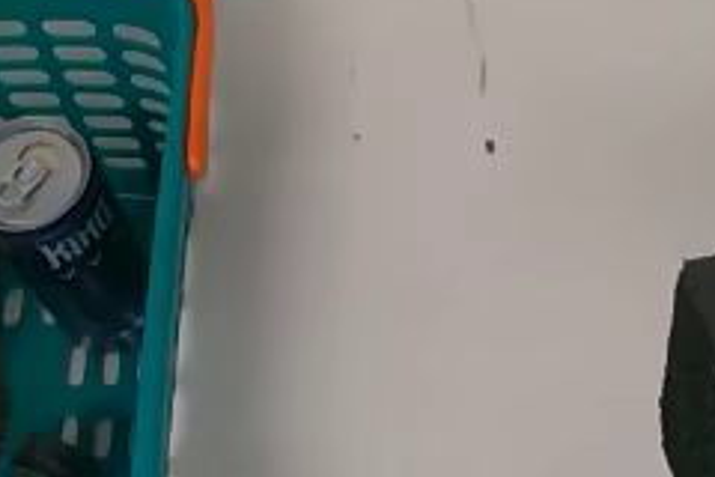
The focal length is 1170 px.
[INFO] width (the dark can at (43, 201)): 5.0 cm
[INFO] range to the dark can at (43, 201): 48.6 cm
